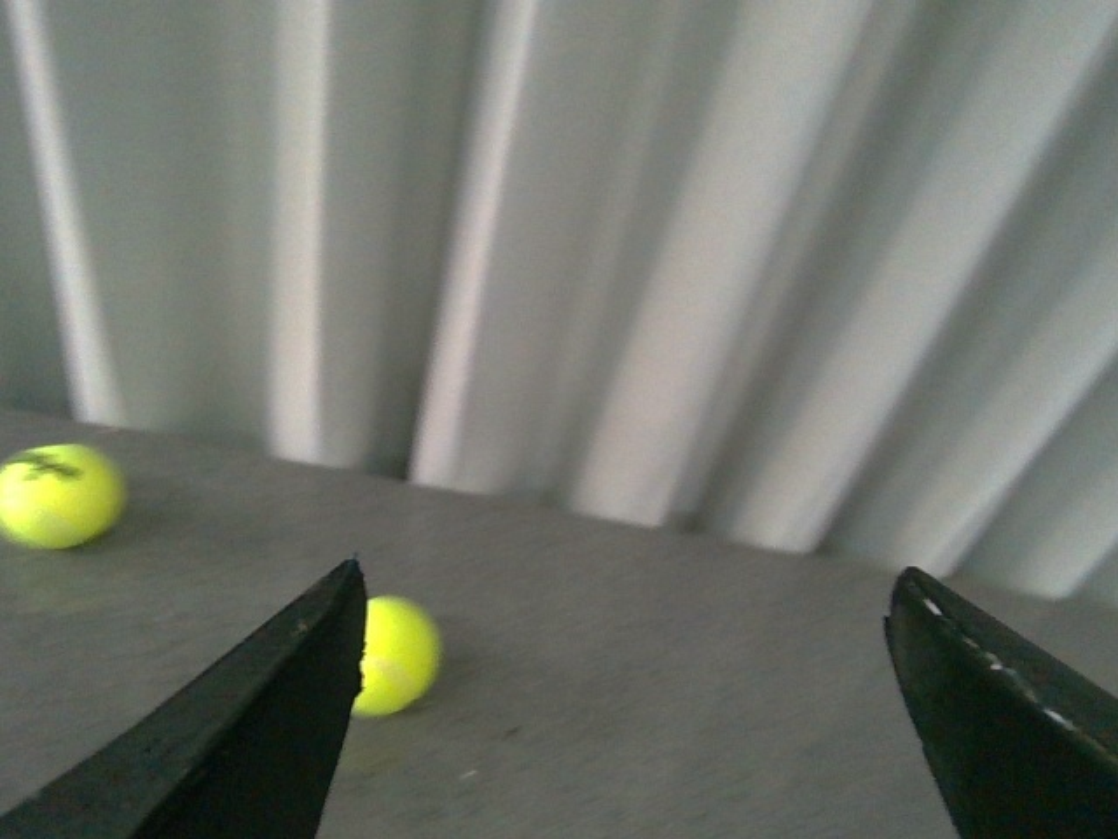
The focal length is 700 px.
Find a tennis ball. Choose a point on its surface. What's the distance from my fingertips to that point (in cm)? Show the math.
Where the fingertips would meet: pixel (614, 584), depth ≈ 10.0 cm
Tennis ball: pixel (60, 490), depth ≈ 43.9 cm
Forward = object depth - fingertip depth = 43.9 - 10.0 = 33.9 cm
Right of the fingertips ≈ -32.6 cm
Down from the fingertips ≈ 1.7 cm
Distance = sqrt(forward^2 + right^2 + down^2) = sqrt(33.9^2 + (-32.6)^2 + 1.7^2) = 47.1 cm
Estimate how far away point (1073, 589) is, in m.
0.713
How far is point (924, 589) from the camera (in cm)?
9.2
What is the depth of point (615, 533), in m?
0.649
